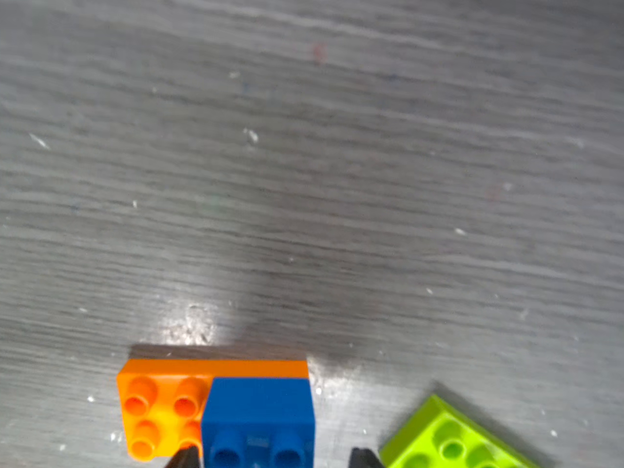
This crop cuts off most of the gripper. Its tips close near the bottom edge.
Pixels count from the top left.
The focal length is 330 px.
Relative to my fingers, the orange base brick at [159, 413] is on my left.
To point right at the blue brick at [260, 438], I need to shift 7 mm to the left and 13 mm up.
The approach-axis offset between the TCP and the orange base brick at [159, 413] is 16 mm.
